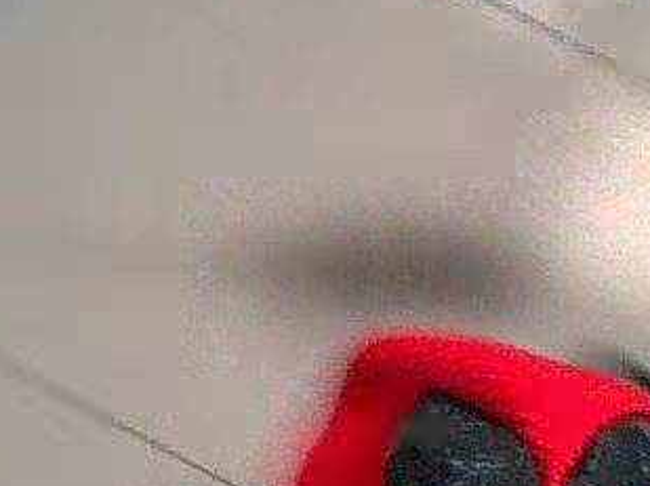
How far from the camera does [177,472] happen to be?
751 millimetres

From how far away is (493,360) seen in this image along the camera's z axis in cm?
8.3

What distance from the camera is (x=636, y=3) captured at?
35.40 inches

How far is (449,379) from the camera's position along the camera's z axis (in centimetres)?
8.1

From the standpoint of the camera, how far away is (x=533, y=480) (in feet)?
0.218

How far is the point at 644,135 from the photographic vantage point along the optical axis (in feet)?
2.787
